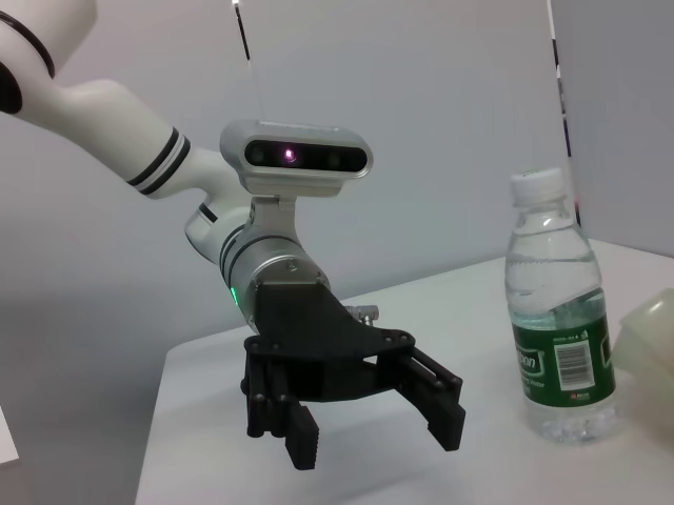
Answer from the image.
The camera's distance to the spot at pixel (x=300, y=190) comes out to 0.424 m.
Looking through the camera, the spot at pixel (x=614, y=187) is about 0.819 m away.
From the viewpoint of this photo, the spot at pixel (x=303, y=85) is 0.815 m away.
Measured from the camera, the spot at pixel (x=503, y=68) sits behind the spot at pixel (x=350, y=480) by 0.420 m.
